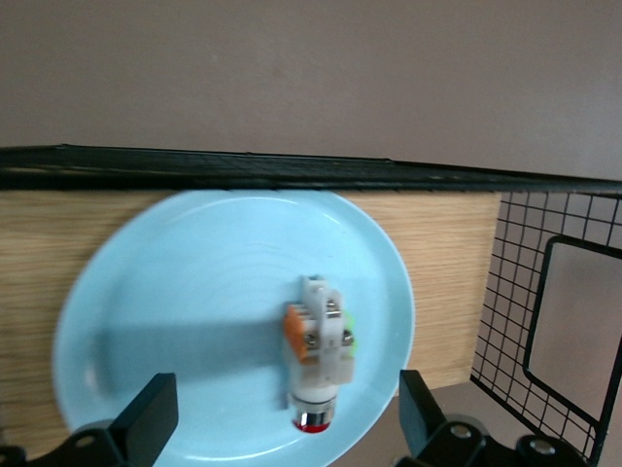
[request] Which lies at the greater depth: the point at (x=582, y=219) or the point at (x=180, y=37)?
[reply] The point at (x=582, y=219)
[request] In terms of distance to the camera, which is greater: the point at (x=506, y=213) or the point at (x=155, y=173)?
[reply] The point at (x=506, y=213)
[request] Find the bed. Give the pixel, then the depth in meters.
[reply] I can't see the bed here.
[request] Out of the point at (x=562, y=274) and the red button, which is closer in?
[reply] The red button
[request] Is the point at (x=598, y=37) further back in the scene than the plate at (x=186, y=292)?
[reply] Yep
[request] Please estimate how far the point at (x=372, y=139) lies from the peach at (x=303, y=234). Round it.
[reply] I can't tell, because I don't see any peach.
